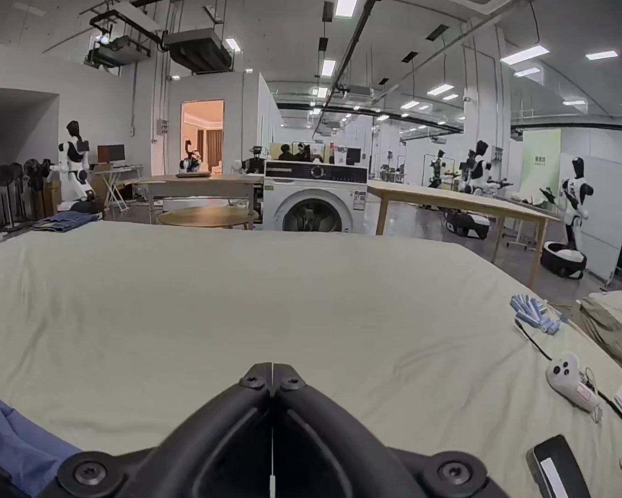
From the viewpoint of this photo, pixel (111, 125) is 163.8 inches away.
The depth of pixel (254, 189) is 62.1 inches.
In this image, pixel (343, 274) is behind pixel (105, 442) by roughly 20.0 inches.
